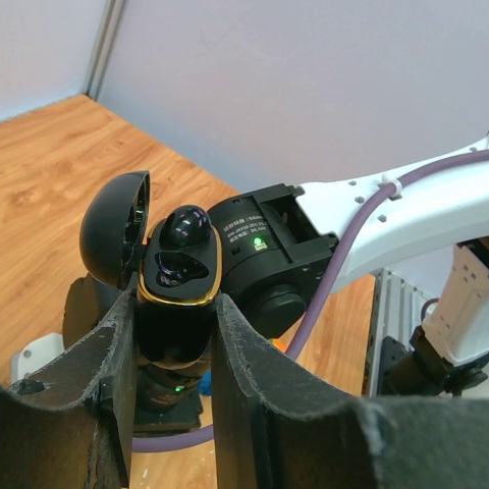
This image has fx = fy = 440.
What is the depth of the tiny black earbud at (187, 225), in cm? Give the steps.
True size ≈ 1.3 cm
Opposite edges: (161, 233), (209, 219)
Size in pixels = √((209 − 161)² + (233 − 219)²) = 50 px
Depth = focal length × true size / size in pixels = 440 × 1.3 / 50 = 11.4 cm
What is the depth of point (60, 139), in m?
0.777
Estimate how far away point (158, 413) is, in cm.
35.1
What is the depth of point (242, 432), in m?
0.076
